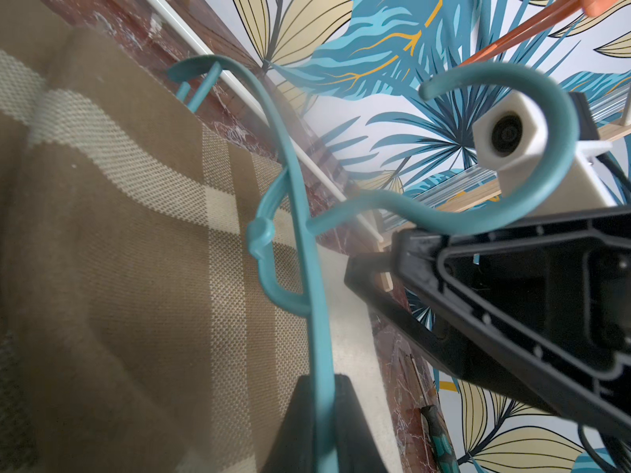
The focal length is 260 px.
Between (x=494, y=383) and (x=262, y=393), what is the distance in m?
0.119

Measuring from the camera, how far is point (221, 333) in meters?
0.143

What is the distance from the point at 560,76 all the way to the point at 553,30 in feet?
0.381

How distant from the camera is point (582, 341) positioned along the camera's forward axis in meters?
0.081

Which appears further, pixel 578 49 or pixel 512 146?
pixel 578 49

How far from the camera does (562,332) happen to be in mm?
87

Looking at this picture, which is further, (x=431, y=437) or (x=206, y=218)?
(x=431, y=437)

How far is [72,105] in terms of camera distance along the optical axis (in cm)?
12.4

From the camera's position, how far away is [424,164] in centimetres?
70.8

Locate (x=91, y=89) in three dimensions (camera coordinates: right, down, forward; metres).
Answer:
(-0.111, -0.068, 0.133)

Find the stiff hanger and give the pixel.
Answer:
(318, 326)

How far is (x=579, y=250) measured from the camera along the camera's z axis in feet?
0.285

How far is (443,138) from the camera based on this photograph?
649 millimetres

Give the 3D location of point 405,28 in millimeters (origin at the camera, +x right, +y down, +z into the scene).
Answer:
(158, -340, 458)

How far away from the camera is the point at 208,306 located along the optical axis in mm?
143

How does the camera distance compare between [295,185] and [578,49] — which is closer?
[295,185]

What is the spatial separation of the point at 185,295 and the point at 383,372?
1.096 ft

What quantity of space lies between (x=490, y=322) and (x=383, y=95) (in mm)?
557
